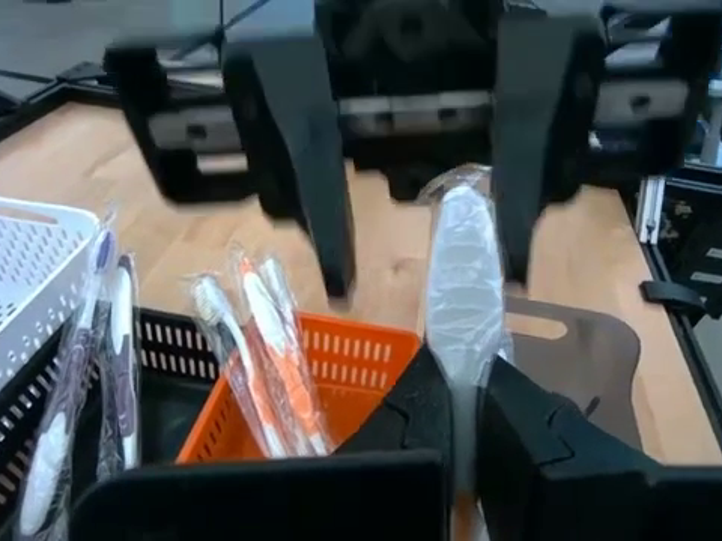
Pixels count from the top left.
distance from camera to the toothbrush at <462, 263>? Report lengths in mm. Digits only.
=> 97
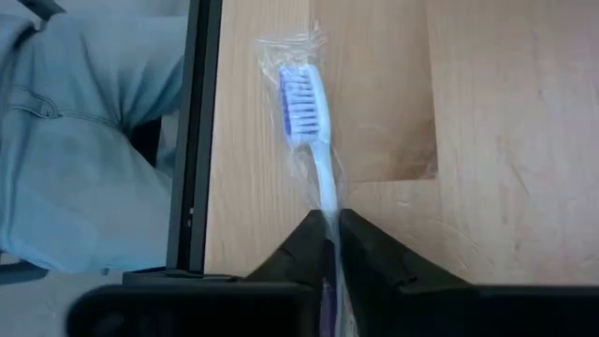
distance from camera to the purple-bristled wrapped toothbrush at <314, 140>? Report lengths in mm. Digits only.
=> 101
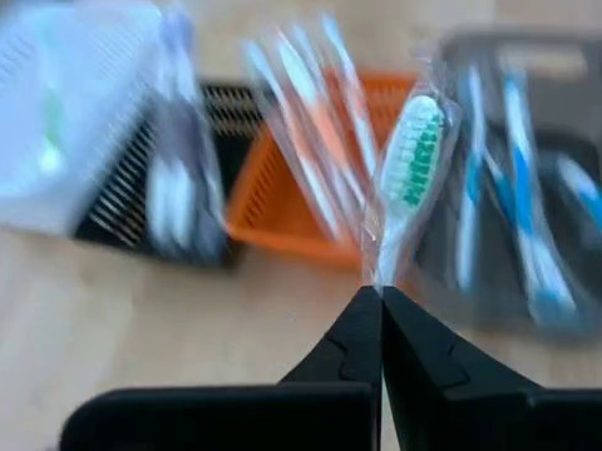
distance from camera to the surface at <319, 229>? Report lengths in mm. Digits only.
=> 301
